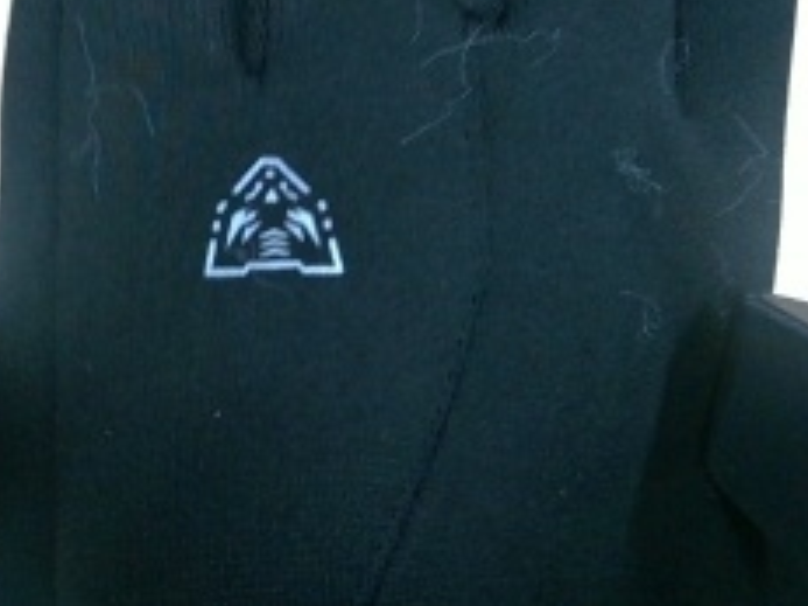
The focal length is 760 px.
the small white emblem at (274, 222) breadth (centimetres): 1.4
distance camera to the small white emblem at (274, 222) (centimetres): 9.2
